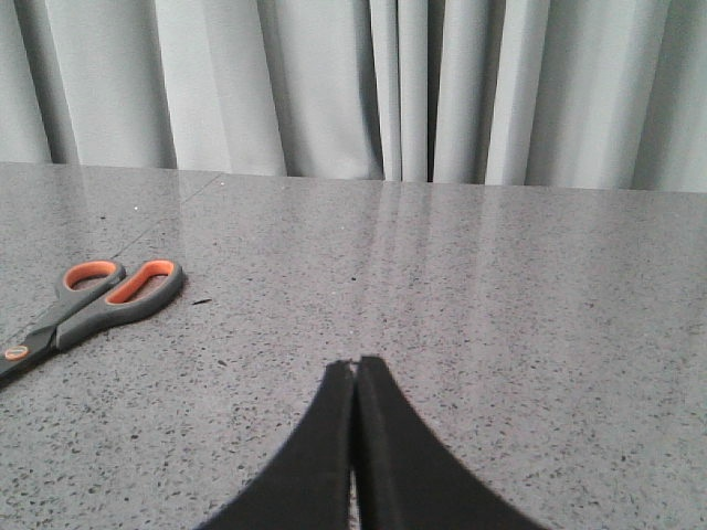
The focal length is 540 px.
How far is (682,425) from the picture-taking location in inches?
9.74

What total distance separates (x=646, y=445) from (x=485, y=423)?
68 millimetres

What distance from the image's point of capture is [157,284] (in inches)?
14.51

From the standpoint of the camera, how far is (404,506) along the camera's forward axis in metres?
0.06

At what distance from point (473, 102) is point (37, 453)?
1.717ft

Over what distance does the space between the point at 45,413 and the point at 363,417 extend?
0.22 metres

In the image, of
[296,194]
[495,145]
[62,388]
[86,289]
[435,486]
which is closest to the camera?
[435,486]

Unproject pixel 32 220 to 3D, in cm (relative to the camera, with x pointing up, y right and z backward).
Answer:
(2.9, -28.4, -47.7)

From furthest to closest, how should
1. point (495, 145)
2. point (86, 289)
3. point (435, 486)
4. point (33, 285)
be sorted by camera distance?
point (495, 145)
point (33, 285)
point (86, 289)
point (435, 486)

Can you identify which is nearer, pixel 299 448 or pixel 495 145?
pixel 299 448

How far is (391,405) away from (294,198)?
18.49 inches

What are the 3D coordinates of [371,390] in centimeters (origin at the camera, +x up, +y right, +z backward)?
(-2.4, 0.2, -9.6)

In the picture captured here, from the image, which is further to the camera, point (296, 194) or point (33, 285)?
point (296, 194)

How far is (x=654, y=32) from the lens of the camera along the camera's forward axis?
1.778 ft

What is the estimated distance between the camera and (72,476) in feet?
0.70

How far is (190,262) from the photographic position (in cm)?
40.4

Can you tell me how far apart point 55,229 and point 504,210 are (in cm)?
40.2

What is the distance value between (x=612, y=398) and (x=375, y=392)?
0.696 feet

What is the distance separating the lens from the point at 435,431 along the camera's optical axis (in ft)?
0.79

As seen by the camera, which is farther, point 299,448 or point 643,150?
point 643,150

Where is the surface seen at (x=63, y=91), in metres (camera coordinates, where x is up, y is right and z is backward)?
(0.192, -0.347, -0.644)

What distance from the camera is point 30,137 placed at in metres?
0.64

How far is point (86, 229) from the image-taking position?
461 millimetres
